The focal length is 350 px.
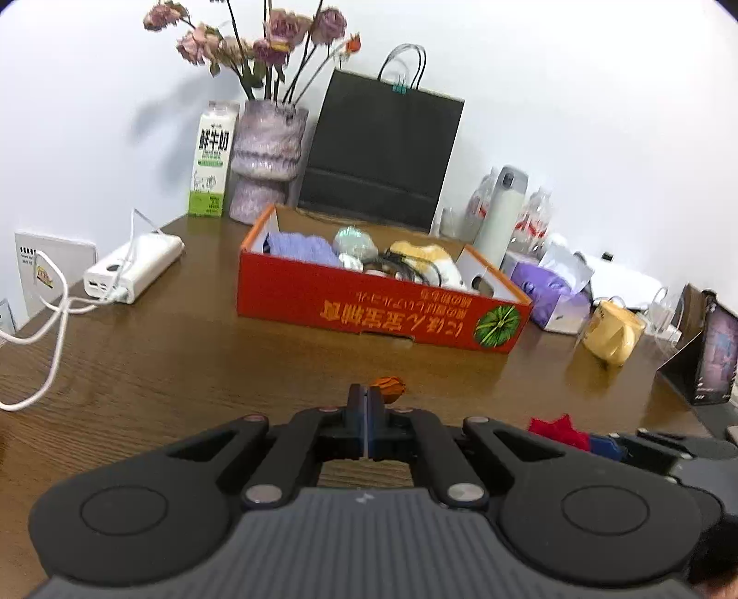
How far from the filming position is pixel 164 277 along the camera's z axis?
14.22 inches

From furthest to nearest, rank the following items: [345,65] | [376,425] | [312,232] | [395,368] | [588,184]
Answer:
[588,184] > [345,65] > [312,232] > [395,368] > [376,425]

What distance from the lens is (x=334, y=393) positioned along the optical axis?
266mm

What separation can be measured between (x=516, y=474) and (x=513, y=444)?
0.019 m

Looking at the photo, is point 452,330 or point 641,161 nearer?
point 452,330

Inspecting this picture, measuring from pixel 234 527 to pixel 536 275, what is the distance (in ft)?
1.933

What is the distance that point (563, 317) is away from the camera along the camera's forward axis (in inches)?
19.18

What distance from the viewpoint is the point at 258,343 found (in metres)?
0.300

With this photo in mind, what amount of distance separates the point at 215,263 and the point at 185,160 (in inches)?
15.89

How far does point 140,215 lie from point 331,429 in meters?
0.850

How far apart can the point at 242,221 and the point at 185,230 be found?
12.3 centimetres

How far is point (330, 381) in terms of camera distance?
27.9cm

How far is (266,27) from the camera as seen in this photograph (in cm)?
37.6

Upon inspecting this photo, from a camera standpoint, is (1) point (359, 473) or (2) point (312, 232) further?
(2) point (312, 232)

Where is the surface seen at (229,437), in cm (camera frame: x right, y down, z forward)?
(-3.6, 3.4, 8.2)

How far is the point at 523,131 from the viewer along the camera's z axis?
2.111ft

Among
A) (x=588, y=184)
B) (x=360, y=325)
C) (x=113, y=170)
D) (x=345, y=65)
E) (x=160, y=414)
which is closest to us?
(x=160, y=414)

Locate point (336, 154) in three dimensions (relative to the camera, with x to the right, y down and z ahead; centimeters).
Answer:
(-5.1, -27.5, 56.9)

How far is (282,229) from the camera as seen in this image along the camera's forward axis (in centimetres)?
51.0

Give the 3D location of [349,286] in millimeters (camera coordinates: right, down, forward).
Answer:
(-15, -21, 325)

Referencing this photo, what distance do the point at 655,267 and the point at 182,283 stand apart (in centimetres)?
124.0

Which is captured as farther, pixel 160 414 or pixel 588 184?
pixel 588 184

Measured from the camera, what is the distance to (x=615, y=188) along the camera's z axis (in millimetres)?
699
